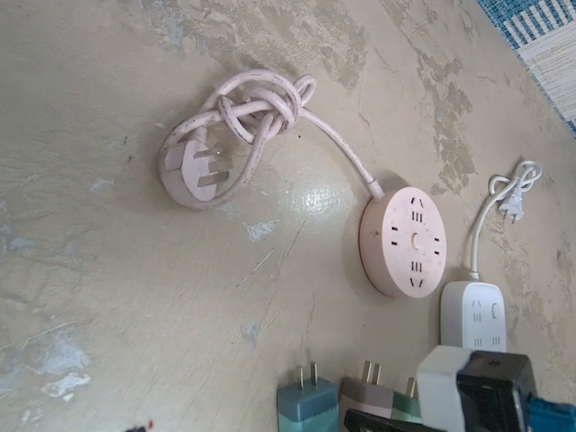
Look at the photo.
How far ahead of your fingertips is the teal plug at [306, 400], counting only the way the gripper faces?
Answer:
10 centimetres
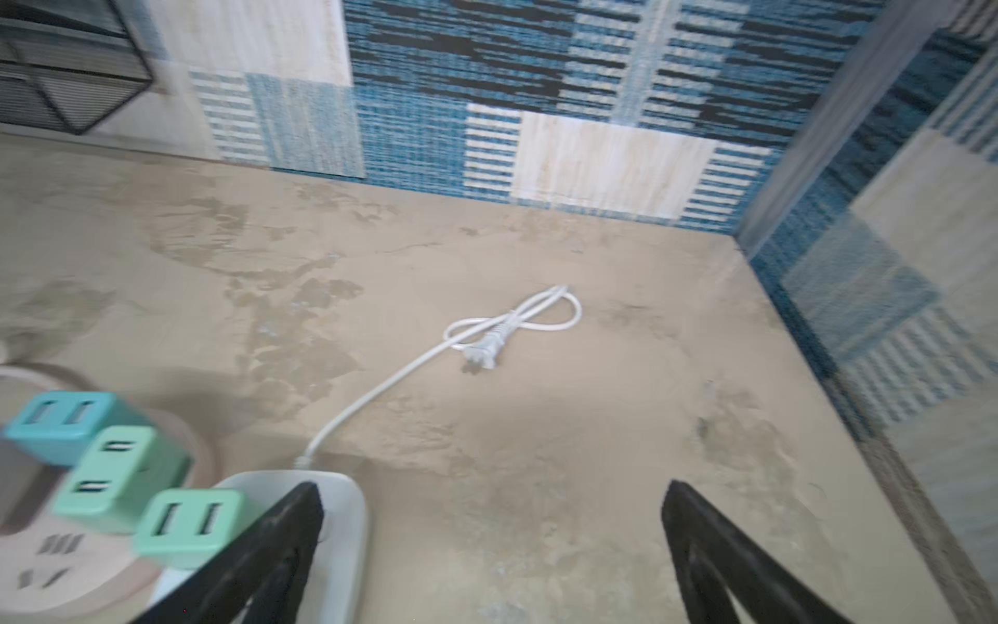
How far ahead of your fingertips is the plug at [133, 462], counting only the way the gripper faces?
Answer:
6 centimetres
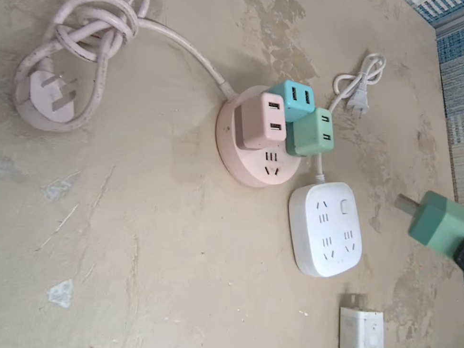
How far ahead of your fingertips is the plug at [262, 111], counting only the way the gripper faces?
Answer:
20 centimetres
